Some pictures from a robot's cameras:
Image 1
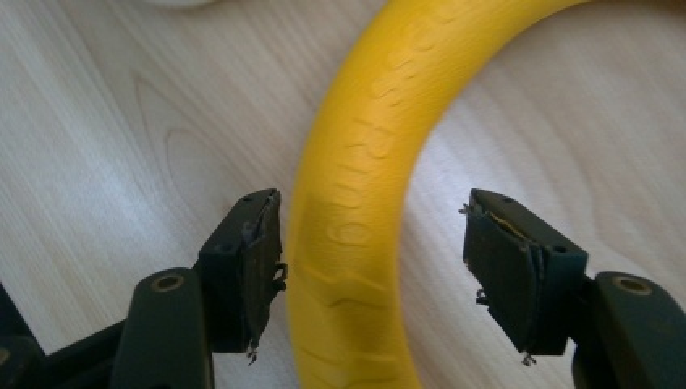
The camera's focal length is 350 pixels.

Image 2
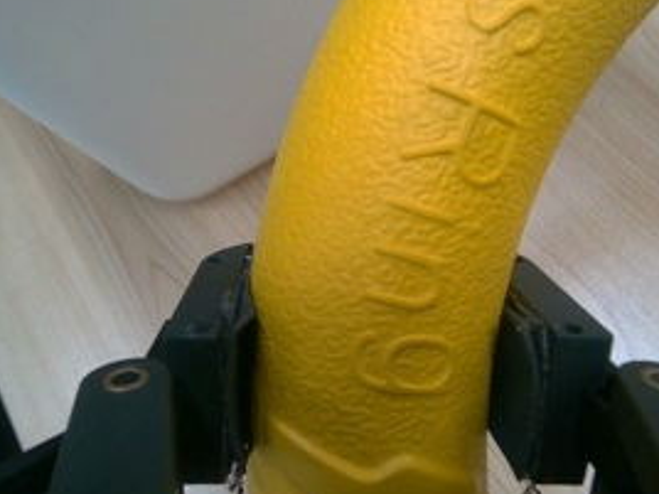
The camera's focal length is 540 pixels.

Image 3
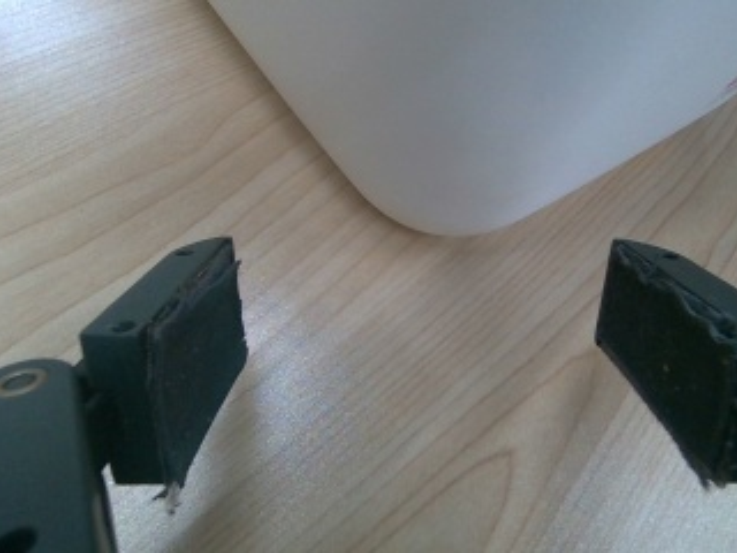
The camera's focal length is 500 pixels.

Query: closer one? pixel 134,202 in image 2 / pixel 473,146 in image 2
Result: That would be pixel 473,146 in image 2.
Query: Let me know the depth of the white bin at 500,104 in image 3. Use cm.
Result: It's about 9.6 centimetres away.
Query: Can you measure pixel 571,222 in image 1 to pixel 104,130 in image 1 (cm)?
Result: I'd say 20.8 centimetres.
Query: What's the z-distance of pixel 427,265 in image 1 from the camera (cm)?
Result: 15.0 centimetres, roughly.
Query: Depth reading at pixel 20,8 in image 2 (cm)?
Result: About 13.7 centimetres from the camera.
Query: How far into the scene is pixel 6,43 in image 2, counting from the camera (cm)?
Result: I'd estimate 14.4 centimetres.
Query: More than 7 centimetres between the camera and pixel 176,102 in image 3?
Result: Yes
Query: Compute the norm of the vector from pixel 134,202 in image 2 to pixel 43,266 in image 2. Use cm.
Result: Approximately 6.0 centimetres.
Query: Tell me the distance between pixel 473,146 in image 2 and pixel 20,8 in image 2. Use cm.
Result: roughly 13.2 centimetres
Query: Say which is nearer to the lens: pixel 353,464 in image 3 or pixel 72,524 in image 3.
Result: The nearer one is pixel 72,524 in image 3.
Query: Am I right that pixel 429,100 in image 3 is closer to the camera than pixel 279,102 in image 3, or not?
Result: Yes
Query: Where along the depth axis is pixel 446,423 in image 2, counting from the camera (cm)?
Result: Around 7.1 centimetres.
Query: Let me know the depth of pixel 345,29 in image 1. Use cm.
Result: It's 15.4 centimetres away.
